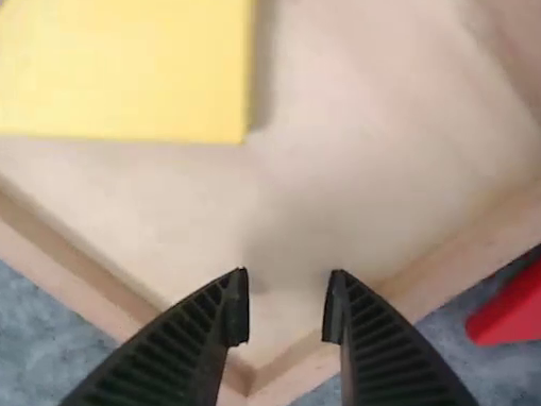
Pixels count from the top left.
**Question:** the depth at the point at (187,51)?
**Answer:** 99 millimeters

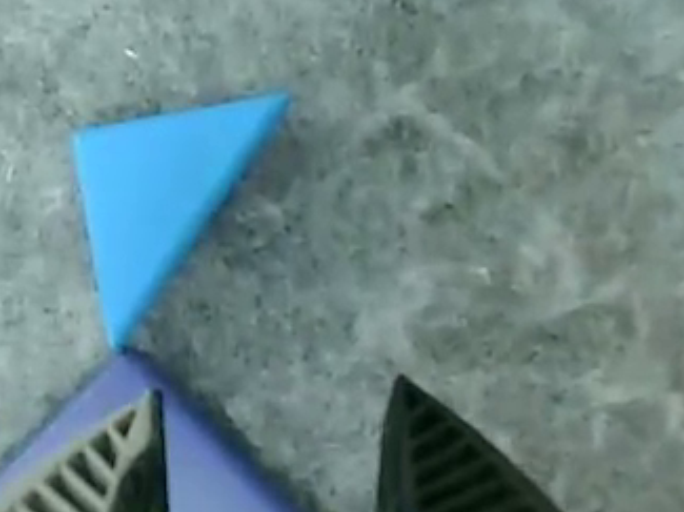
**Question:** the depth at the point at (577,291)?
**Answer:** 159 millimeters

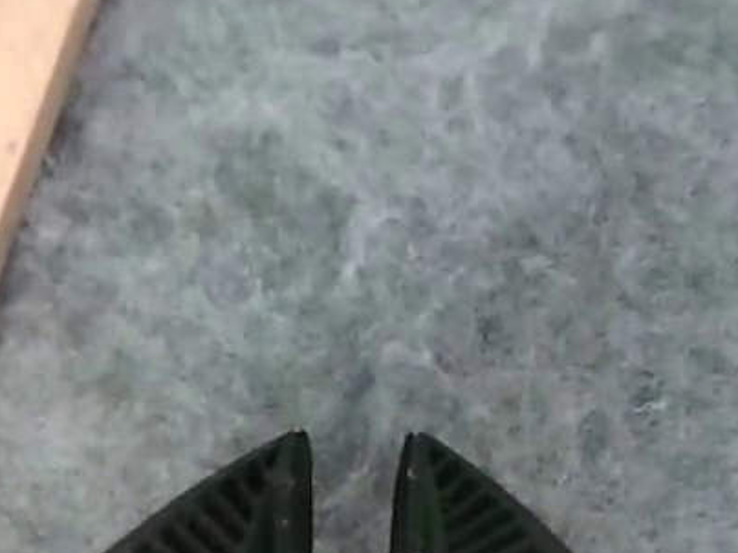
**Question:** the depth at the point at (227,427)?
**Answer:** 122 millimeters

